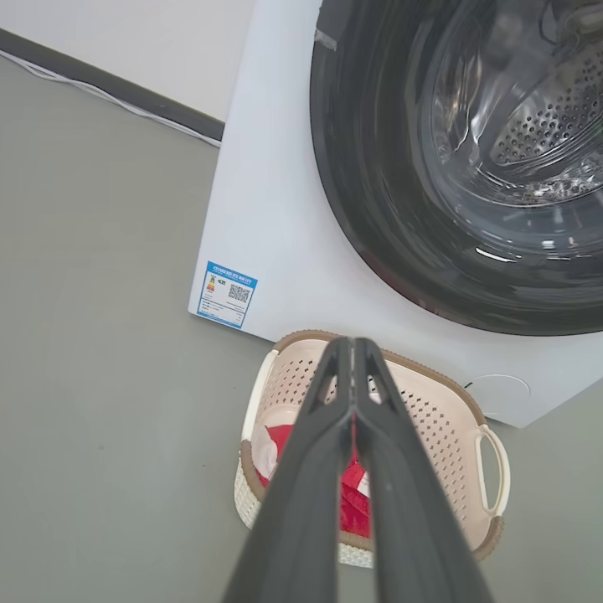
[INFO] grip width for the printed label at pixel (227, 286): 6.4 cm
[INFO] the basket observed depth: 55.2 cm
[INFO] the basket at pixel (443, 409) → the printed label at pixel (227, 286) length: 33.3 cm
